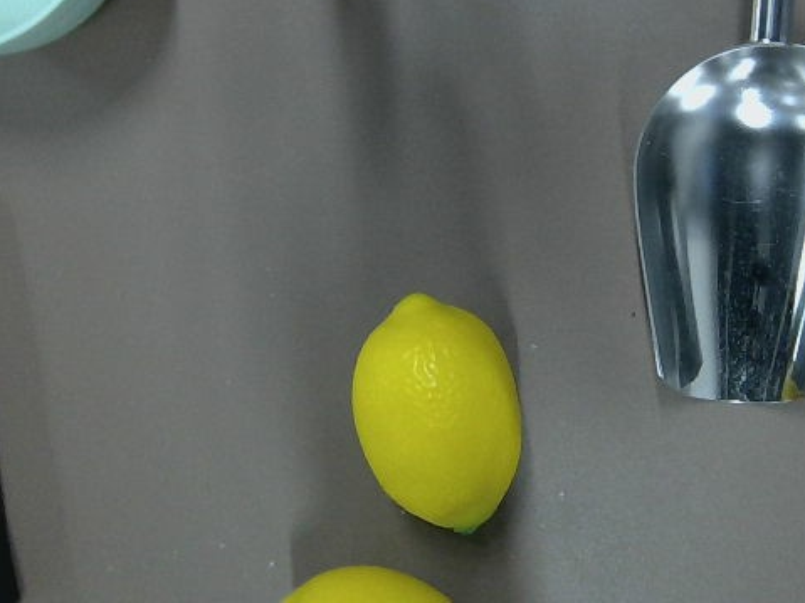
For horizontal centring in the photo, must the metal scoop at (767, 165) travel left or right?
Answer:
left
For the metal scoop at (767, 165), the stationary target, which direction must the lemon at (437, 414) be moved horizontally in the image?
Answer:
right
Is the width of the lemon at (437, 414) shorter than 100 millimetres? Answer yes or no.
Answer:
yes
